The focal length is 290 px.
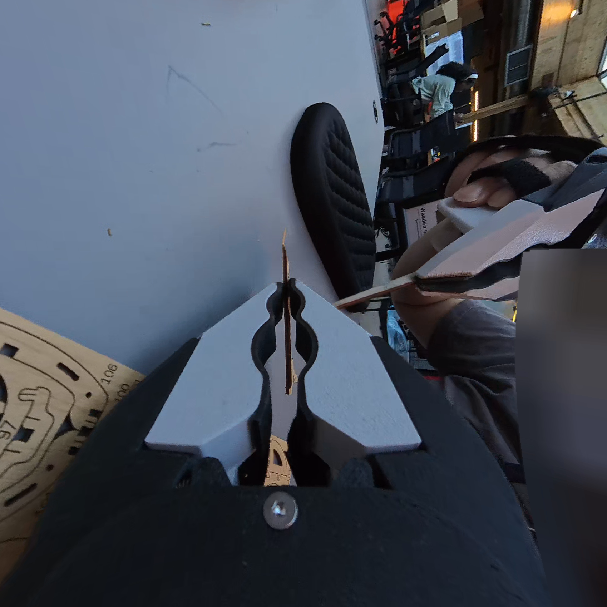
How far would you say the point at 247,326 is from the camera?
3.92 inches

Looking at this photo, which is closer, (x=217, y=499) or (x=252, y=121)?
(x=217, y=499)

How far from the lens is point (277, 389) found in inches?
6.53

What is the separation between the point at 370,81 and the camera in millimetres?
479

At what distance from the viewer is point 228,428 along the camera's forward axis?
0.07 meters

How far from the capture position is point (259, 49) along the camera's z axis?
17.2 cm

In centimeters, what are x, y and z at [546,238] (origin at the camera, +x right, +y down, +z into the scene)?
(12.9, -3.5, 16.3)

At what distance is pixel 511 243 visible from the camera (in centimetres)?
15.1

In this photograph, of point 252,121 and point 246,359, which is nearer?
point 246,359

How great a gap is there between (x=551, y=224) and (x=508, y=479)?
0.754 ft

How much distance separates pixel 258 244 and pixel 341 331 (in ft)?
0.27

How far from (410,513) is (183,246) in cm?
10.7

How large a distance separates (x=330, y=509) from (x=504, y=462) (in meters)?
0.31

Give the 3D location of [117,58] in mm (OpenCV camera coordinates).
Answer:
(-60, -79, 91)

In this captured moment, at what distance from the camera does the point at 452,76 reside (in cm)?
358.7

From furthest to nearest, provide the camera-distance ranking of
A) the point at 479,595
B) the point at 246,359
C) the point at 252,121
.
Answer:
the point at 252,121
the point at 246,359
the point at 479,595

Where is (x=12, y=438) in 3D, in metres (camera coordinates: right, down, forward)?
(-0.065, 0.030, 0.060)

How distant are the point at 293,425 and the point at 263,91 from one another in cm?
20.4

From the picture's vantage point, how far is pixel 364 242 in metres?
0.30

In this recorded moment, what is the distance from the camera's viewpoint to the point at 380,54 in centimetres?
479.6

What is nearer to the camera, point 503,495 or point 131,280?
point 503,495

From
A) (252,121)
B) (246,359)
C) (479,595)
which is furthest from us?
(252,121)

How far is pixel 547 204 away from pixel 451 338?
290 millimetres
